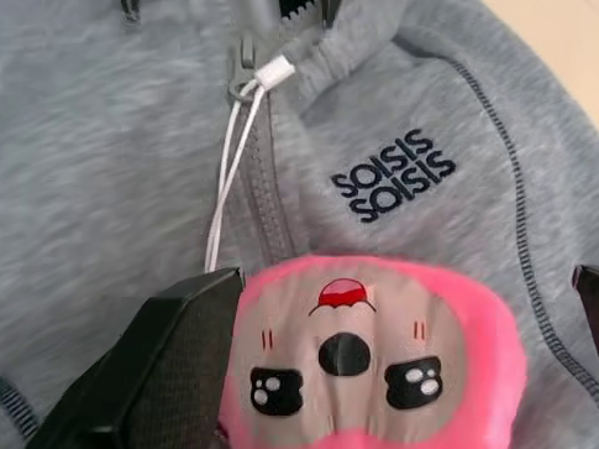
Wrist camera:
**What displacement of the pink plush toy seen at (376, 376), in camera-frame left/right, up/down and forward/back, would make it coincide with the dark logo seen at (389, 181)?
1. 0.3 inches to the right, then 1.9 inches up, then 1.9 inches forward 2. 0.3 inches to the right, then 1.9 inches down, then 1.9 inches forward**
1

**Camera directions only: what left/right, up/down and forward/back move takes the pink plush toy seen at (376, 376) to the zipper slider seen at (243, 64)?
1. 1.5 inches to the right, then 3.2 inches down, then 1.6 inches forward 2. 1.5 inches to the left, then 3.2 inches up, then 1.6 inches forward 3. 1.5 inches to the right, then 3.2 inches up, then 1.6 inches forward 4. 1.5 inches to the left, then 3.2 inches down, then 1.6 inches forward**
2

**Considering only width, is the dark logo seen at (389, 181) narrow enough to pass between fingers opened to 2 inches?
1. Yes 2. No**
1

